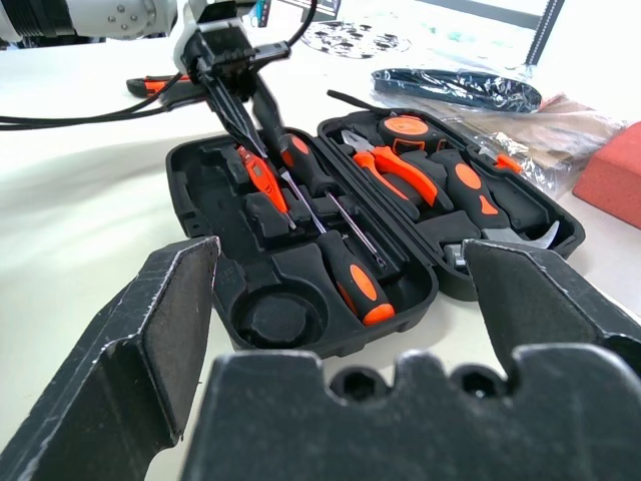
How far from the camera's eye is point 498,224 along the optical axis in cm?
32.5

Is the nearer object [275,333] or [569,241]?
[275,333]

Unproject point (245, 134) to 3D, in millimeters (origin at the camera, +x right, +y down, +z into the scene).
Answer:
(-58, -89, 332)

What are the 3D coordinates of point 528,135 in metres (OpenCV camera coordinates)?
(0.250, -0.123, 0.461)

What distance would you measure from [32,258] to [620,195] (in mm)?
509

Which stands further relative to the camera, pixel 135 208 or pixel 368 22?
pixel 368 22

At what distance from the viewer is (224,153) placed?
1.205 feet

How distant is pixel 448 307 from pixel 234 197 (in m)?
0.193

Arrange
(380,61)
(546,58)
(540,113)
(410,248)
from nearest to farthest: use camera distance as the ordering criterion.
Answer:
(410,248) → (540,113) → (380,61) → (546,58)

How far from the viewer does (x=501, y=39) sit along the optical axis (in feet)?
2.794

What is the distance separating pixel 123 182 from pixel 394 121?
0.918ft

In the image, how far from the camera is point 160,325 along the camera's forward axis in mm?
64

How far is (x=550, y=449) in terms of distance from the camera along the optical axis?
40 mm

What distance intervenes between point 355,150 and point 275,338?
0.219 meters

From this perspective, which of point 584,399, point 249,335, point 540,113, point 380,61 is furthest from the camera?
point 380,61

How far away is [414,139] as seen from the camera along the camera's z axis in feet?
1.307

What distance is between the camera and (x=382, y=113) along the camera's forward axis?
17.33 inches

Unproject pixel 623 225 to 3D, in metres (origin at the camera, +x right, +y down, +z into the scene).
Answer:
(0.302, -0.014, 0.384)

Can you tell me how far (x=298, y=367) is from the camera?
0.167ft

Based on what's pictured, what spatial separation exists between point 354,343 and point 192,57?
24.5cm

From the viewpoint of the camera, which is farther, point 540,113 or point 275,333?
point 540,113

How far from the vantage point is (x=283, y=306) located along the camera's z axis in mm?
256

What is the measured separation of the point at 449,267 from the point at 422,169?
0.382 ft
